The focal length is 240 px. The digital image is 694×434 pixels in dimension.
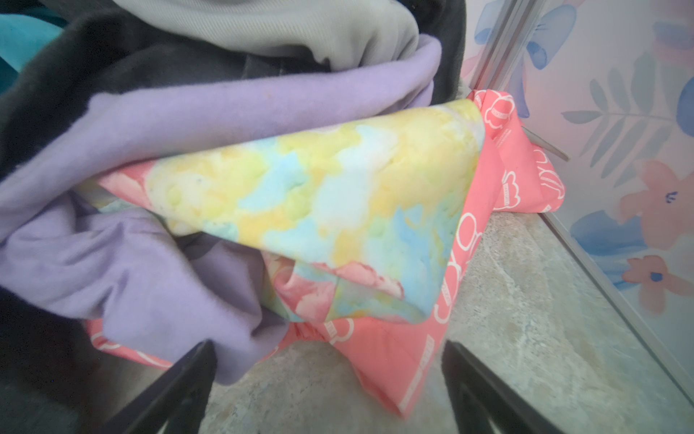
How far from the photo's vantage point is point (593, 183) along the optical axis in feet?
0.877

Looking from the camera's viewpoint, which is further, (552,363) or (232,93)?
(552,363)

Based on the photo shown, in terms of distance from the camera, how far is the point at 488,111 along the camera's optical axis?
23.4 centimetres

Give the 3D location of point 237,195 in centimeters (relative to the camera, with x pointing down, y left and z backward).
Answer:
(-0.7, 3.1, -8.2)

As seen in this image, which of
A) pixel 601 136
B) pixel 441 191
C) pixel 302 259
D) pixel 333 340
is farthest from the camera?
pixel 601 136

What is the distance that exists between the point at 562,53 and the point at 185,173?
1.420ft

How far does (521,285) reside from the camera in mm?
194

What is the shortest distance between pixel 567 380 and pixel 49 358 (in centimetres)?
29.3

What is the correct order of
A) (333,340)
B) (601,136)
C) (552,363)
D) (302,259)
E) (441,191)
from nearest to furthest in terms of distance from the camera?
(302,259)
(441,191)
(333,340)
(552,363)
(601,136)

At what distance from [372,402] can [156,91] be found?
177mm

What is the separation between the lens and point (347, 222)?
7.7 centimetres

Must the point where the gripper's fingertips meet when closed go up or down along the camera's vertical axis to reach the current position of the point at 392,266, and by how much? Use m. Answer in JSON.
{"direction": "up", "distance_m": 0.036}

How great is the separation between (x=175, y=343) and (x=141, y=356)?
0.060 metres

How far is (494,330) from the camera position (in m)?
0.171

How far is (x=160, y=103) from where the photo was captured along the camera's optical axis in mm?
85

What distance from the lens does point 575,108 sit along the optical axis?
284 mm

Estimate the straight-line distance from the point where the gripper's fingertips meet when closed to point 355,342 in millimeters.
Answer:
39

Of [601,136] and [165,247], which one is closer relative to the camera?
[165,247]

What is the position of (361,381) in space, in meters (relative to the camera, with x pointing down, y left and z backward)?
(0.094, -0.020, -0.148)

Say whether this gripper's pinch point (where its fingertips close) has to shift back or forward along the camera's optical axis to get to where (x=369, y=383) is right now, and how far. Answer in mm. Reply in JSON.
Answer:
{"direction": "forward", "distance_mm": 51}

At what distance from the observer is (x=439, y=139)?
0.320ft

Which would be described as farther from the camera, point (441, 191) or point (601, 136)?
point (601, 136)

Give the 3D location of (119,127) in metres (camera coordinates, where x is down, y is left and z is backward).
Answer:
(-0.029, 0.073, -0.084)

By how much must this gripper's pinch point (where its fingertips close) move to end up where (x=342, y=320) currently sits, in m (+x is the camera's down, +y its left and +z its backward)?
(0.003, -0.008, -0.039)

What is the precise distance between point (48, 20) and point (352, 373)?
26.3cm

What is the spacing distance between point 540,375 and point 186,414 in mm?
201

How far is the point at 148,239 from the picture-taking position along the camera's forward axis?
0.336 feet
